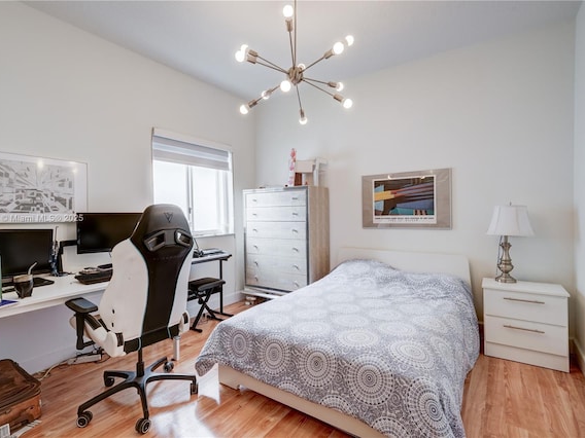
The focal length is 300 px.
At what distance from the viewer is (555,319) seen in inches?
95.3

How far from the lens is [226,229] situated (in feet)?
13.7

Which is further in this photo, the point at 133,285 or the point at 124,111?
the point at 124,111

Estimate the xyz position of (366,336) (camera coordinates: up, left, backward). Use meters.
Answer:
(-0.70, -0.43, -1.83)

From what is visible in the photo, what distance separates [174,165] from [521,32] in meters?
3.68

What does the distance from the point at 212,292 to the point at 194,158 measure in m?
1.62

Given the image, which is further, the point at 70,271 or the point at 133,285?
the point at 70,271

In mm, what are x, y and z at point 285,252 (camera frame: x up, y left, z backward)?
(-407, 87, -3700)

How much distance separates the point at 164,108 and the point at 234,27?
123 cm

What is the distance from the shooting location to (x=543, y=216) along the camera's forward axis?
279 centimetres

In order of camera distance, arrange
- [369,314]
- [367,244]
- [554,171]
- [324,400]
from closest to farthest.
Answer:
[324,400]
[369,314]
[554,171]
[367,244]

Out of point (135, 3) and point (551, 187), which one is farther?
point (551, 187)

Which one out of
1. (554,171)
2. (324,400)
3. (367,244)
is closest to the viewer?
(324,400)

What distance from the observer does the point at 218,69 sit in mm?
3381

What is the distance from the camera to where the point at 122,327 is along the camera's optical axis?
5.61ft

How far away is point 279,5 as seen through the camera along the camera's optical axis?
2.35 meters

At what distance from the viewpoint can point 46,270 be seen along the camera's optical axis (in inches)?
88.7

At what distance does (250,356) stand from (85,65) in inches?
112

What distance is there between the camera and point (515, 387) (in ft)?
7.23

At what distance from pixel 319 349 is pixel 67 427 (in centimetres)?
155

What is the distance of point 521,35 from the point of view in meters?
2.85

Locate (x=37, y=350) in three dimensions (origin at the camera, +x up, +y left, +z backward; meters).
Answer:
(-1.04, 2.02, -2.34)

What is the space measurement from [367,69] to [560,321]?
2.97 m
